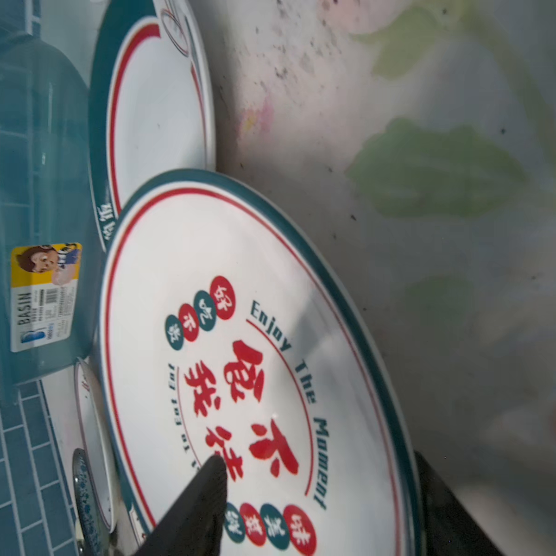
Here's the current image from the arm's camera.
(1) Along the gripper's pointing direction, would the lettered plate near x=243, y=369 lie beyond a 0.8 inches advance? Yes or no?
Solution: Yes.
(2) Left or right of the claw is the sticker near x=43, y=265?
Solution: left
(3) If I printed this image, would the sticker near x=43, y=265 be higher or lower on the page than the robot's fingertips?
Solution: Higher.
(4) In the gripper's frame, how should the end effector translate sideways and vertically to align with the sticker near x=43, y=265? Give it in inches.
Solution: left: 9.5, down: 0.9
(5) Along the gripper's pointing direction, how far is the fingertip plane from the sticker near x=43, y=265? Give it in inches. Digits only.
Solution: 7.8
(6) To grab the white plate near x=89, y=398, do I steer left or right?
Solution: left
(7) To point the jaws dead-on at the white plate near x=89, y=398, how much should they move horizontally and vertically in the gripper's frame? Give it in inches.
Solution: left: 11.0, down: 8.4
